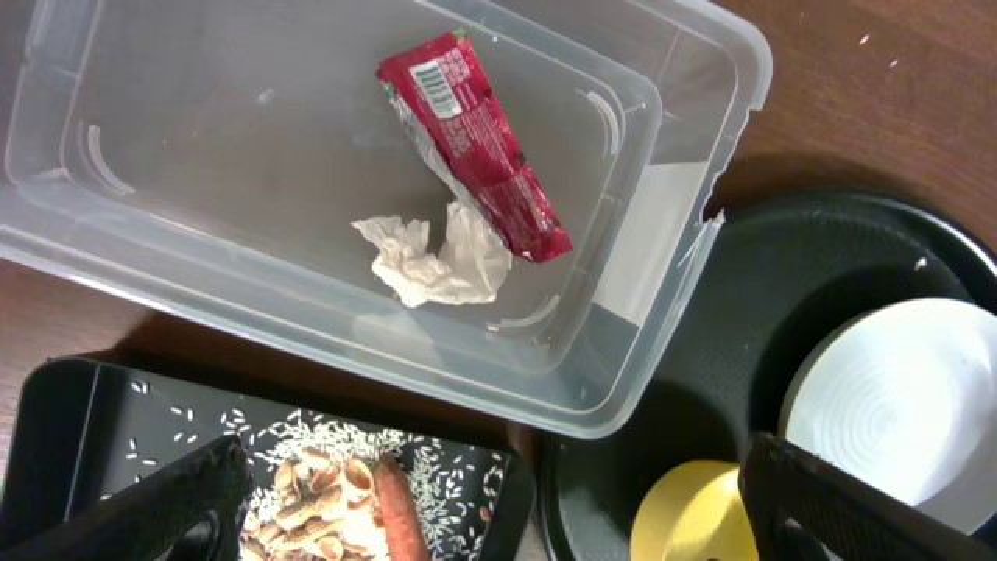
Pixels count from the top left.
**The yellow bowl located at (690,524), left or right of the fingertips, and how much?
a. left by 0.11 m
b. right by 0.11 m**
b. right by 0.11 m

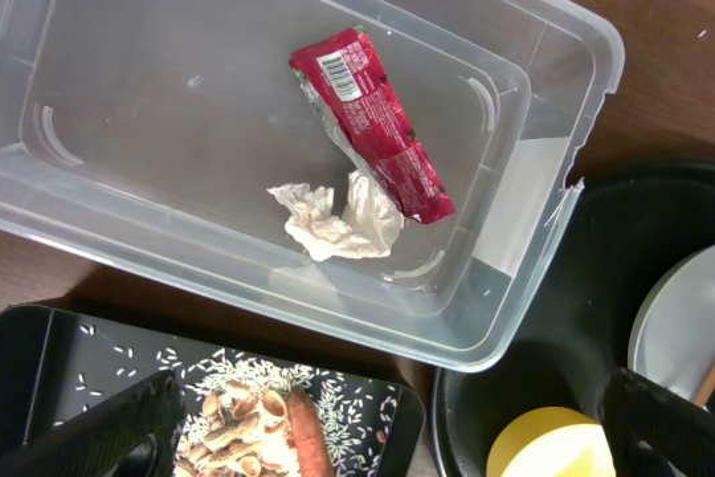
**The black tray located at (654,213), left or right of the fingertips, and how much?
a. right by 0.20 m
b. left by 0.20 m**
a. right by 0.20 m

